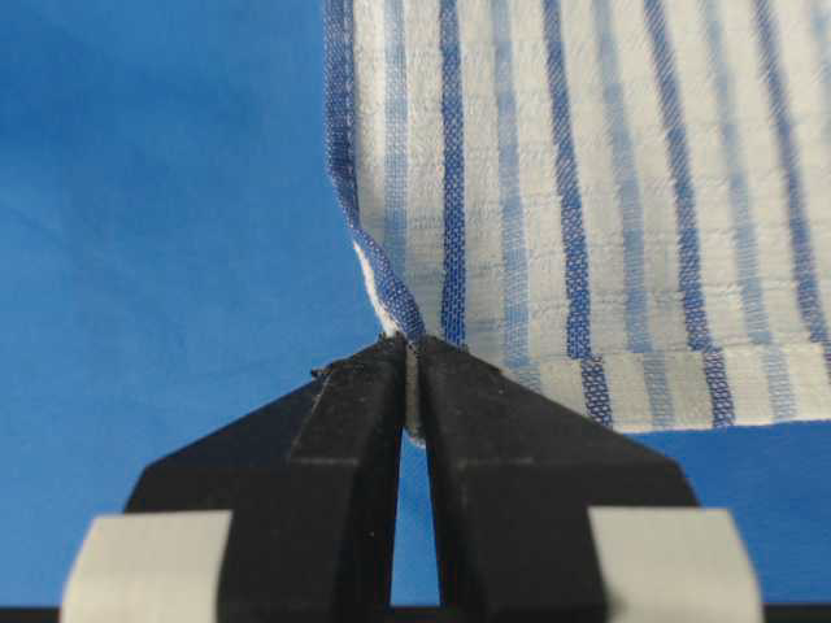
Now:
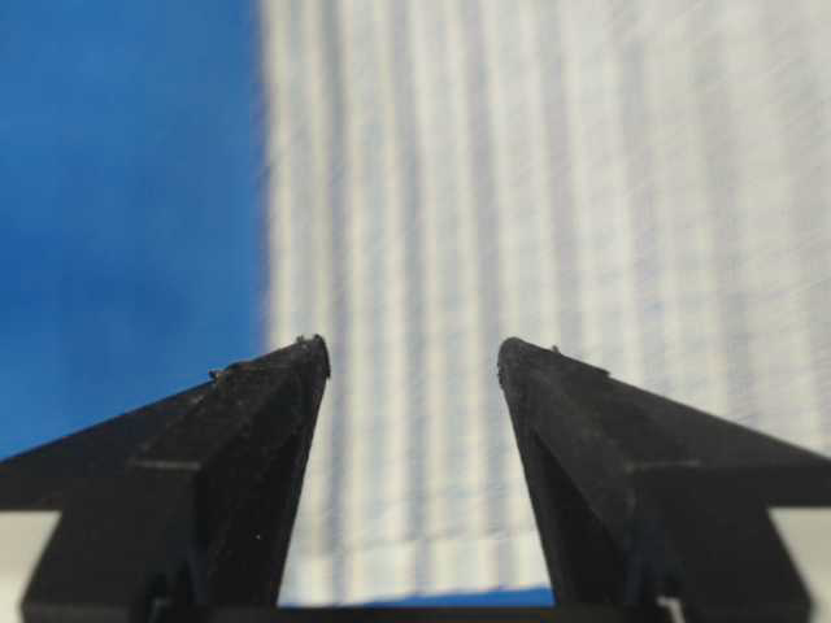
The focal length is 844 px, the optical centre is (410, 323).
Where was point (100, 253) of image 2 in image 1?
[143, 59]
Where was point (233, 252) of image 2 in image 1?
[302, 47]
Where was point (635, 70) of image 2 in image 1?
out of view
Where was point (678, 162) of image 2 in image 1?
out of view
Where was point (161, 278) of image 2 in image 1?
[218, 85]
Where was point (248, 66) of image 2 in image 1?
out of view
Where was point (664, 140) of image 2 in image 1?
out of view
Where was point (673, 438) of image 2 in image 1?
on the gripper
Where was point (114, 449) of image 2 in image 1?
on the gripper
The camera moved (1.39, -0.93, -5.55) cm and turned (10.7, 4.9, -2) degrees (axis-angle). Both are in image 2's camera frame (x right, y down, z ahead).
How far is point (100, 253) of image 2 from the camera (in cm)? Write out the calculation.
Match in image 1: (143, 59)
Lens distortion: small
Without the rotation = (143, 59) rotated by (-10.7, -4.9, 2) degrees = (81, 209)
Disparity in y = 209 - 253 = -44 px
Pixels from centre = 209 - 323 = -114 px
Depth = (focal length · move down - pixels from centre · move ahead) / disparity = (844 · (-0.93) - (-114) · (-5.55)) / (-44) = (-784.92 - 632.7) / (-44) = -1417.62 / (-44) = 32.2 cm
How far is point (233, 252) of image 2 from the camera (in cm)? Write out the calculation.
Match in image 1: (302, 47)
Lens distortion: small
Without the rotation = (302, 47) rotated by (-10.7, -4.9, 2) degrees = (240, 206)
Disparity in y = 206 - 252 = -46 px
Pixels from centre = 206 - 323 = -117 px
Depth = (focal length · move down - pixels from centre · move ahead) / disparity = (844 · (-0.93) - (-117) · (-5.55)) / (-46) = (-784.92 - 649.35) / (-46) = -1434.27 / (-46) = 31.2 cm
